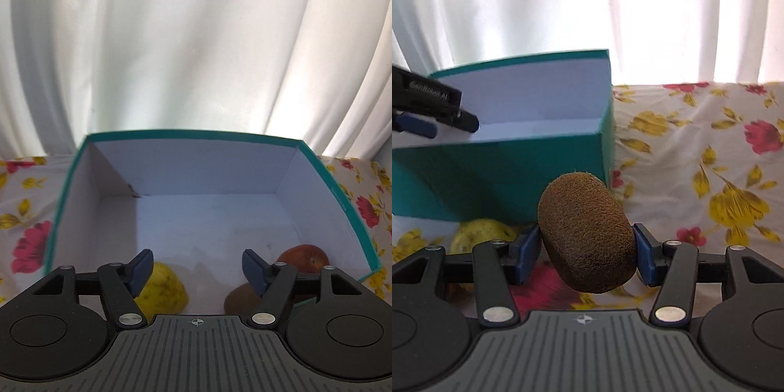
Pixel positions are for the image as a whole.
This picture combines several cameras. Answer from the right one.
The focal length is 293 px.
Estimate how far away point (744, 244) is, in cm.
23.8
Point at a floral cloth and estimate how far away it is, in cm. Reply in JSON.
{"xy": [755, 178], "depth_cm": 30.0}
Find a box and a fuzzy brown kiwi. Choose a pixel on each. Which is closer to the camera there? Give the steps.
Box: at (502, 181), depth ≈ 25.0 cm
Fuzzy brown kiwi: at (585, 233), depth ≈ 11.7 cm
Comparison: 11.7 < 25.0
Closer: fuzzy brown kiwi
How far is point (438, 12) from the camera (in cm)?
43.6
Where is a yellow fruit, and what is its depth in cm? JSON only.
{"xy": [482, 233], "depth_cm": 21.7}
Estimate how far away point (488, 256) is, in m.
0.086
